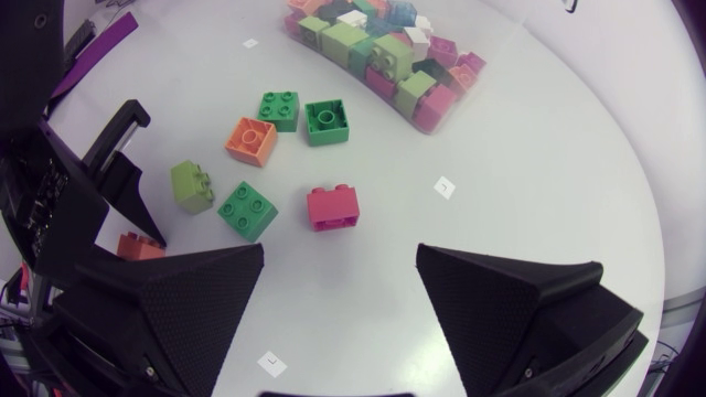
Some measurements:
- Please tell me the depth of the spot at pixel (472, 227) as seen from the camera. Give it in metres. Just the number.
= 0.186
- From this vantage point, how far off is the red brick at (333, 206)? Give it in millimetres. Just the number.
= 158
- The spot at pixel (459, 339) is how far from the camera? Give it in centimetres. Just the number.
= 7.3
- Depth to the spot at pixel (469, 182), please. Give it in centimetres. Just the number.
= 20.2
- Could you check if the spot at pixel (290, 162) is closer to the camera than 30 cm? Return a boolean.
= True
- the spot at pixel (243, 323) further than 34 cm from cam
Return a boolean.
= False
